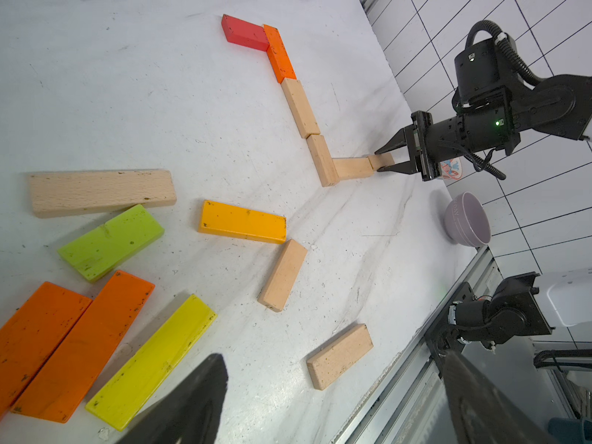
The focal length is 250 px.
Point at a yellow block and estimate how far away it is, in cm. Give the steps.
Position in the image: (120, 398)
Edges: (138, 350), (166, 376)
Size in the image = sqrt((166 - 138)^2 + (376 - 350)^2) = 38 px
True size ≈ 2.8 cm
Distance = focal length * true size / size in the image = 250 * 2.8 / 38 = 18.4 cm
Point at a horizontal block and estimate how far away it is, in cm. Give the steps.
Position in the image: (91, 191)
Edges: (100, 171), (104, 211)
Size in the image = sqrt((104 - 100)^2 + (211 - 171)^2) = 40 px
True size ≈ 3.1 cm
Distance = focal length * true size / size in the image = 250 * 3.1 / 40 = 19.4 cm
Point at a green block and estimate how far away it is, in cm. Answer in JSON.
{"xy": [110, 244], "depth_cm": 19.5}
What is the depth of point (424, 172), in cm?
39.2
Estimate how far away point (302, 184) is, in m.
0.351
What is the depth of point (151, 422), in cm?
6.3
